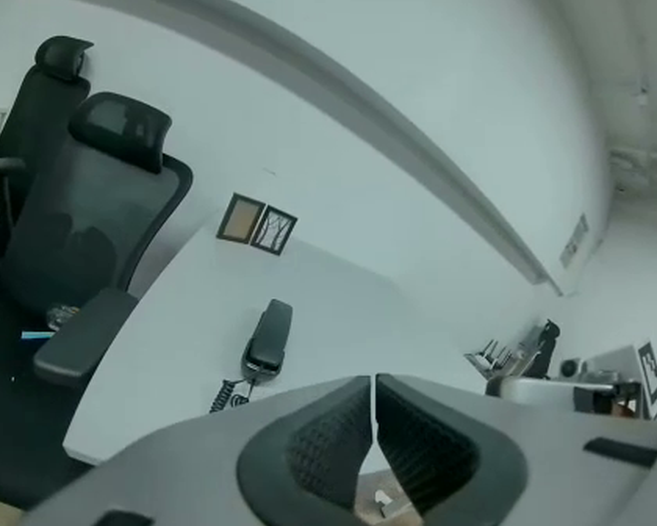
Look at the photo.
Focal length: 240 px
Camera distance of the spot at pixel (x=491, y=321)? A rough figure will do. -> Around 6 feet.
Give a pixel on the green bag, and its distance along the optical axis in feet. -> I don't see the green bag anywhere in the frame.
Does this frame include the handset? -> yes
